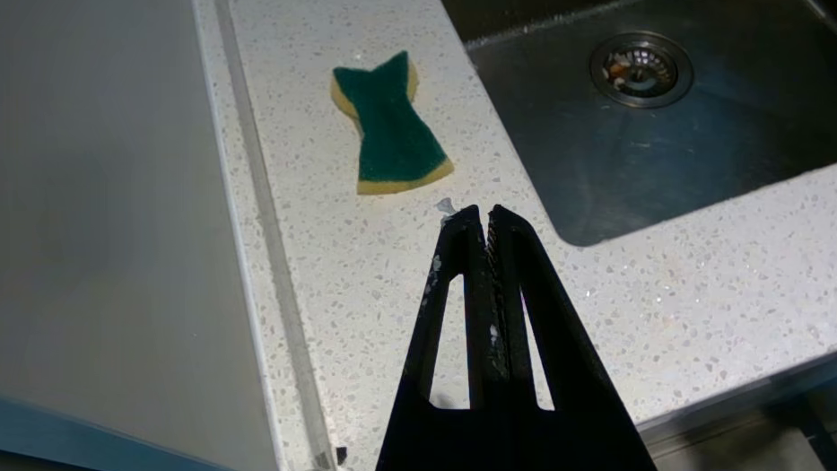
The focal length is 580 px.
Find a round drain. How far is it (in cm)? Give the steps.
Pixel: (639, 64)
Opposite edges: (589, 69), (692, 69)
Size in the image = 692 - 589 = 103 px
Physical size ≈ 11.6 cm
Distance from the camera = focal length × physical size / size in the image = 580 × 11.6 / 103 = 65.3 cm
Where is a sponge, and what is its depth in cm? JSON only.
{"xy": [404, 160], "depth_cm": 35.4}
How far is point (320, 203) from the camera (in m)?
0.36
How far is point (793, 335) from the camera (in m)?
0.30
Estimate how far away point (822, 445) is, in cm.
103.6
